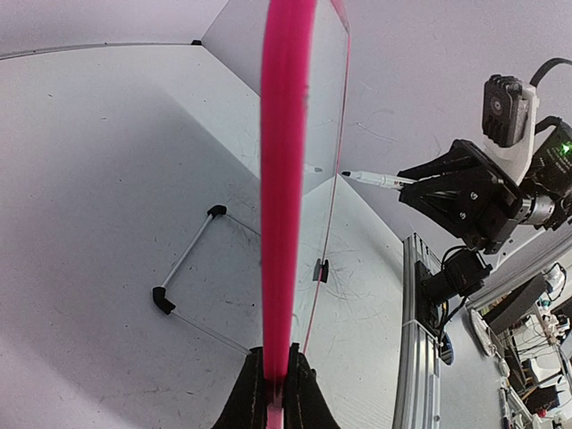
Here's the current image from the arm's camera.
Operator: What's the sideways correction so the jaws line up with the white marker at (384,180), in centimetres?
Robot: 8.1 to the right
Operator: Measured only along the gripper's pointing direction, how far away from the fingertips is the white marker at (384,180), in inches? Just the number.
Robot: 5.8
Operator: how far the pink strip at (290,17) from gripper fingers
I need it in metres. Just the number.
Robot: 0.097
